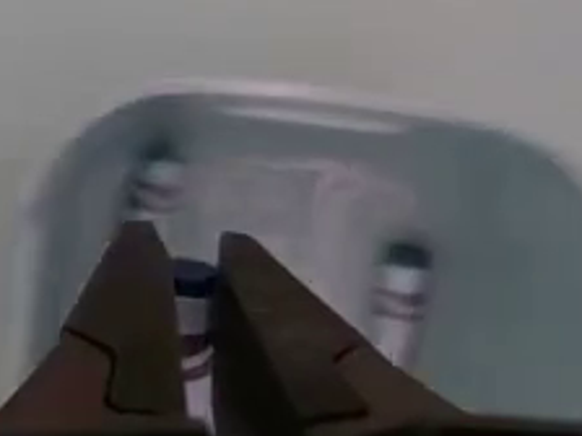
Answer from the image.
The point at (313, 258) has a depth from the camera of 20 cm.
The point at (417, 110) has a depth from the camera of 21 cm.
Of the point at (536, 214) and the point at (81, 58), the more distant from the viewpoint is the point at (536, 214).
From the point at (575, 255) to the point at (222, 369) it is 15 cm.
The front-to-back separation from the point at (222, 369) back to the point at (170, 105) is 11 cm.
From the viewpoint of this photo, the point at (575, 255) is 22 cm away.
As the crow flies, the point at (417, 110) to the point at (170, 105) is 6 cm.
